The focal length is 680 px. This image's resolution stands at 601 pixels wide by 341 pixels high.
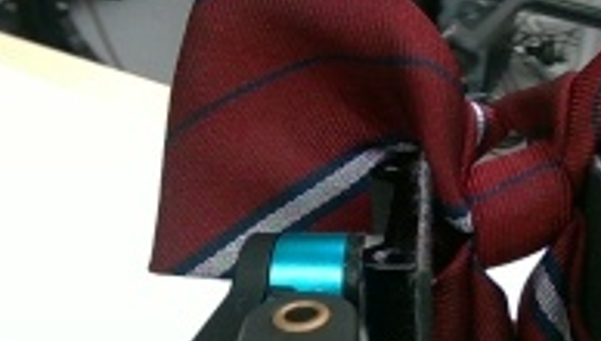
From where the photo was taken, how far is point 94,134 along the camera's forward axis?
0.52m

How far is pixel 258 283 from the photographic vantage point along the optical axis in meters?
0.08

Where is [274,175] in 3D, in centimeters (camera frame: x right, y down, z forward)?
(-0.3, 0.1, 10.0)

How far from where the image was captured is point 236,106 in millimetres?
99

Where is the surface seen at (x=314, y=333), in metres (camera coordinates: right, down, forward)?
(0.002, 0.015, 0.064)

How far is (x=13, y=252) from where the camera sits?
420 mm

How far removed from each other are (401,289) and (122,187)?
0.41 m

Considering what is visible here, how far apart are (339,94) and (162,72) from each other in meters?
1.96

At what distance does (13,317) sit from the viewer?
0.38 m

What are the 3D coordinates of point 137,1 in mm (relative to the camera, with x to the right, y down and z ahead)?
(-530, -570, 2435)

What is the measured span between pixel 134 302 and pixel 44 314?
4.4 cm

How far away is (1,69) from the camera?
613 mm

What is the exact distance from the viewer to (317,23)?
0.306 ft

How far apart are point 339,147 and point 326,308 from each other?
0.04 meters

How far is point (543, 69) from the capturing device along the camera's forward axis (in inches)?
75.95

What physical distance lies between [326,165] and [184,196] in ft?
0.07

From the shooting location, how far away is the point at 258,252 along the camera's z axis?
0.08 meters

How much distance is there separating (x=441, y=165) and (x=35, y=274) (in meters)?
0.36
